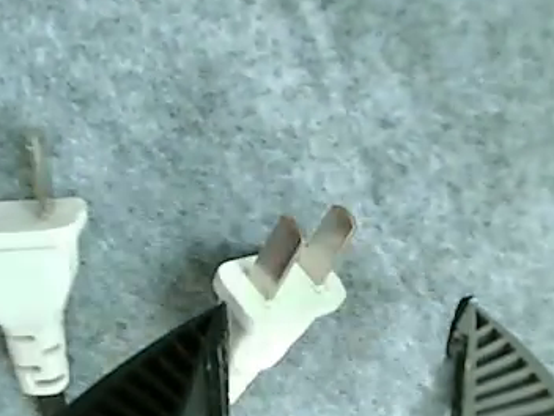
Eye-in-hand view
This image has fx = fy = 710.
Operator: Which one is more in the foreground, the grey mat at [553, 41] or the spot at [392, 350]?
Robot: grey mat at [553, 41]
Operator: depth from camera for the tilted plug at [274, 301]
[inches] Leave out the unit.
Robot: 5.0
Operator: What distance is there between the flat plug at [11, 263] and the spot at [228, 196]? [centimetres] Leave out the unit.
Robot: 4.0
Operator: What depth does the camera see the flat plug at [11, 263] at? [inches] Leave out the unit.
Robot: 4.8
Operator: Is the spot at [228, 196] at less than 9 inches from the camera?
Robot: yes
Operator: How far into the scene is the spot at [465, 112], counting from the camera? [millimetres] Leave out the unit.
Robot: 125
